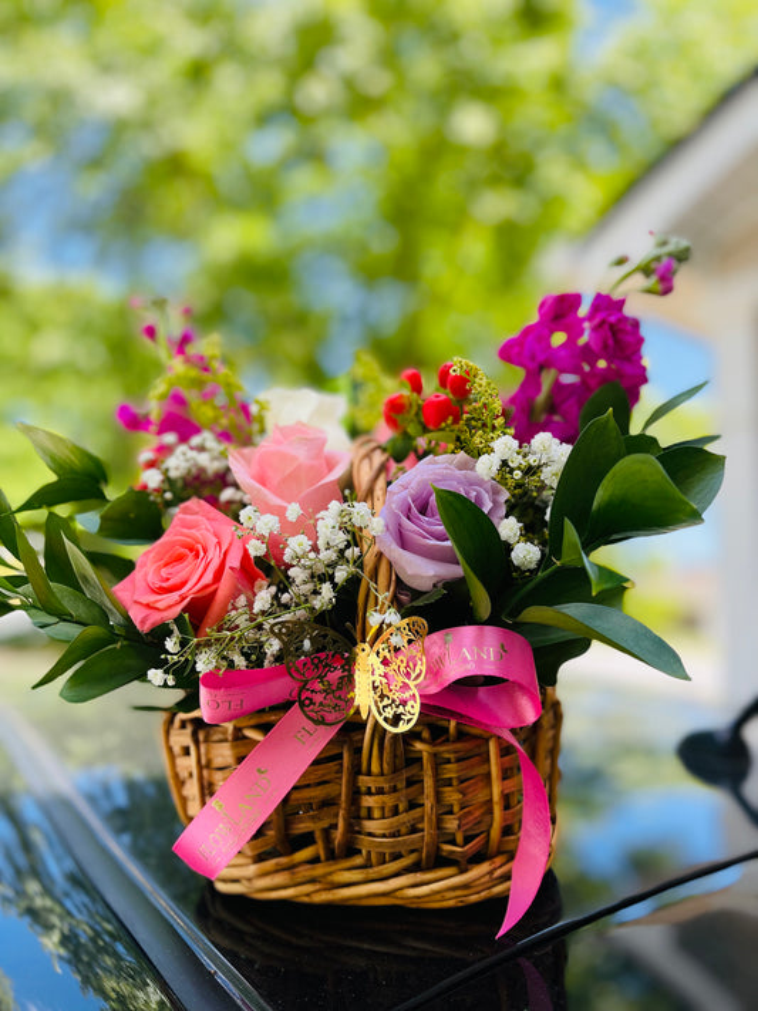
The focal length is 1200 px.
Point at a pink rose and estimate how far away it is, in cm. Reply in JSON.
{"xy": [189, 570], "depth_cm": 62.1}
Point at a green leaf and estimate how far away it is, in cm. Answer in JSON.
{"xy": [610, 633], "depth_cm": 54.8}
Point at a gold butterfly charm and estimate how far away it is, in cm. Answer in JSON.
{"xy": [391, 674], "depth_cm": 58.5}
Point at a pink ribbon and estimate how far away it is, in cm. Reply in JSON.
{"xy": [310, 740], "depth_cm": 60.8}
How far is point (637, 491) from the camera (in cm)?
55.9
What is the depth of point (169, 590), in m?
0.617
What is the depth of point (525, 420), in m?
0.736
